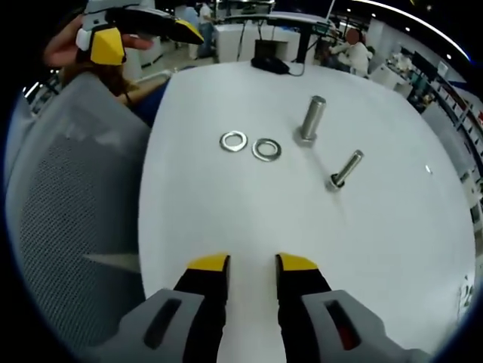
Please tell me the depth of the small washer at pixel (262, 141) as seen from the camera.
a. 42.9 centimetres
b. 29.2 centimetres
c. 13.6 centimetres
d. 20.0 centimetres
d. 20.0 centimetres
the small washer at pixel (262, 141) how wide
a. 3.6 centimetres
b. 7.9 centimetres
a. 3.6 centimetres
